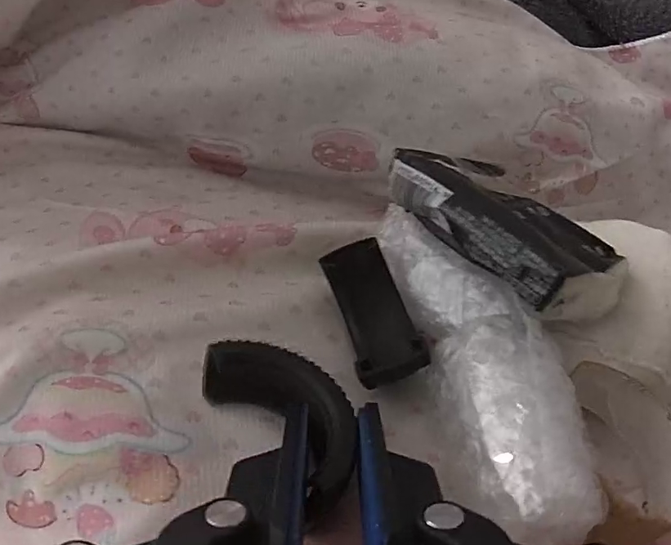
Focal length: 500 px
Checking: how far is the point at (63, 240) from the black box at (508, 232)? 149 millimetres
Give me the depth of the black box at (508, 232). 124 millimetres
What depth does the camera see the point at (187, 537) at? 70 millimetres
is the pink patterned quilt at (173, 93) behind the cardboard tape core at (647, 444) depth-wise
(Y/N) Y
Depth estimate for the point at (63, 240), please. 165 millimetres
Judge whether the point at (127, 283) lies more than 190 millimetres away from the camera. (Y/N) N
